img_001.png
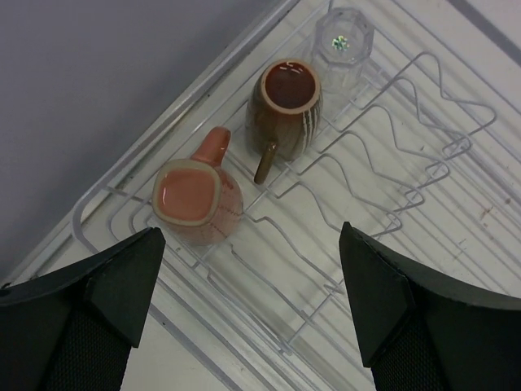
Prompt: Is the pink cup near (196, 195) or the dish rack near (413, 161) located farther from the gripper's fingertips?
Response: The dish rack.

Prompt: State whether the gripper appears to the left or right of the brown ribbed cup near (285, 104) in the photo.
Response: Left.

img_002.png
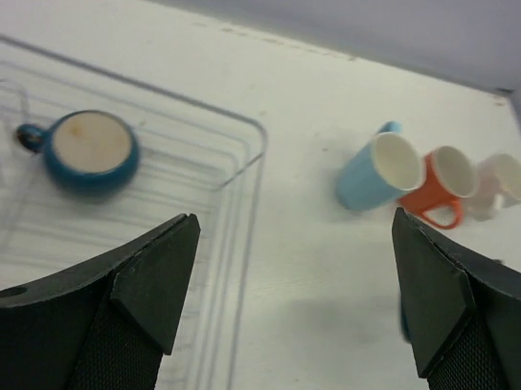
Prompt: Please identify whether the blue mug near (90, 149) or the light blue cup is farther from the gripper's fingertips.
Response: The light blue cup.

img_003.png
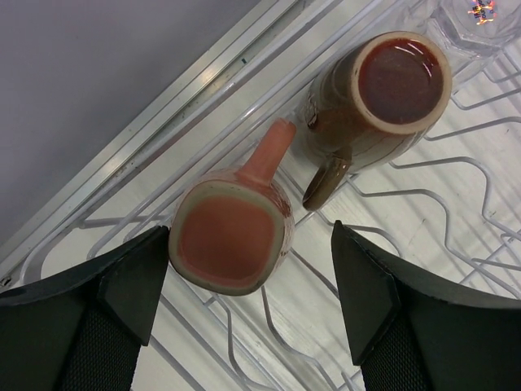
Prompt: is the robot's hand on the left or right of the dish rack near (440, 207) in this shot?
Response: Left.

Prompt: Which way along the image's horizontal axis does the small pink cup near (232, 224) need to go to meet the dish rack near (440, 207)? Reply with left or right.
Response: Right.

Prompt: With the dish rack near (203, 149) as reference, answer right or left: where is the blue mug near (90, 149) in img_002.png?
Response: Left.

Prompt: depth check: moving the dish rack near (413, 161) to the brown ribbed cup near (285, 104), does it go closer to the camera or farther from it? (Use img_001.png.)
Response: Closer.

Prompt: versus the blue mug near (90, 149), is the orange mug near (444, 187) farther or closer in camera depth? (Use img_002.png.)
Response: Farther.

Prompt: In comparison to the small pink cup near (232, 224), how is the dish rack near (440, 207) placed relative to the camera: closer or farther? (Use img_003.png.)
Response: Farther.

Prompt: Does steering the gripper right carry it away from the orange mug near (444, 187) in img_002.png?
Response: No.

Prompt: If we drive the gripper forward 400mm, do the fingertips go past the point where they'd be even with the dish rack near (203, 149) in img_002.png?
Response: Yes.

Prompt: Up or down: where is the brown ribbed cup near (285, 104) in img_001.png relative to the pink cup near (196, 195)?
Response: Up.

